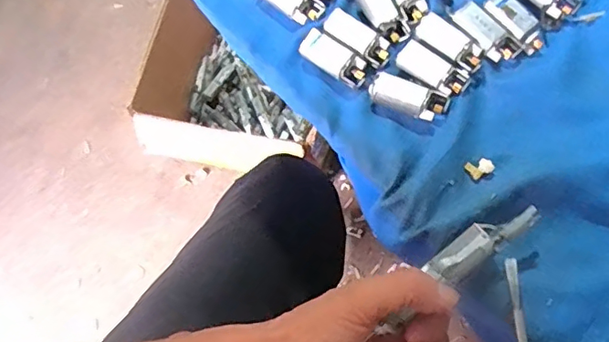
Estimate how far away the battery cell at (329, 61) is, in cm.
34.8
